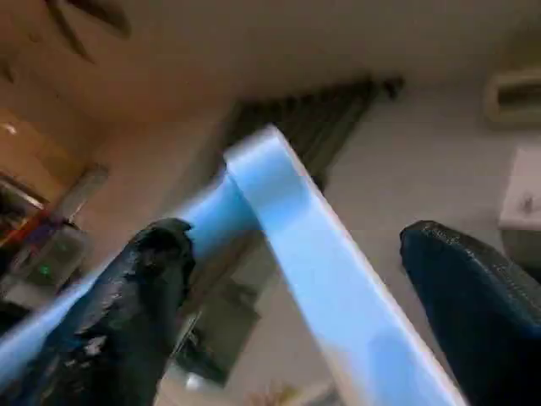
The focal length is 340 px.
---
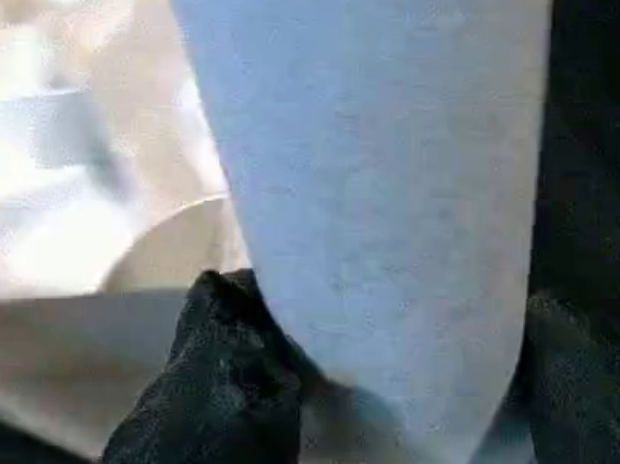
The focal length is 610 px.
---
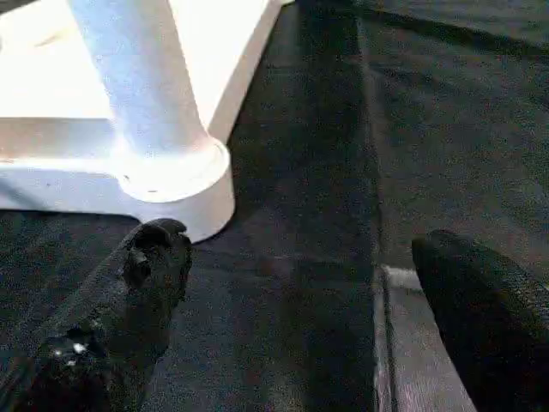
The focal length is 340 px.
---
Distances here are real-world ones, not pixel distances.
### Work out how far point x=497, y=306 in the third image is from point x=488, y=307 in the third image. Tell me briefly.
Close to 0.1 inches.

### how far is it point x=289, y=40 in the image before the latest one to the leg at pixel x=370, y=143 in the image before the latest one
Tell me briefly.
~0.5 inches

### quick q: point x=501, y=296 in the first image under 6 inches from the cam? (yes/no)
Yes

